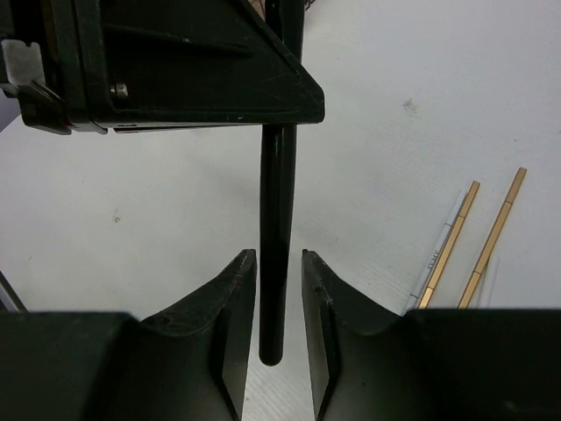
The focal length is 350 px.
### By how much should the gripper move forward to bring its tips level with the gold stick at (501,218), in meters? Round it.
About 0.11m, forward only.

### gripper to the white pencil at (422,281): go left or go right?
The white pencil at (422,281)? right.

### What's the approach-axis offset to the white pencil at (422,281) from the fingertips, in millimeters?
Approximately 67mm.

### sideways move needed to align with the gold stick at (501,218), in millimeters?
Just about 198mm to the right.

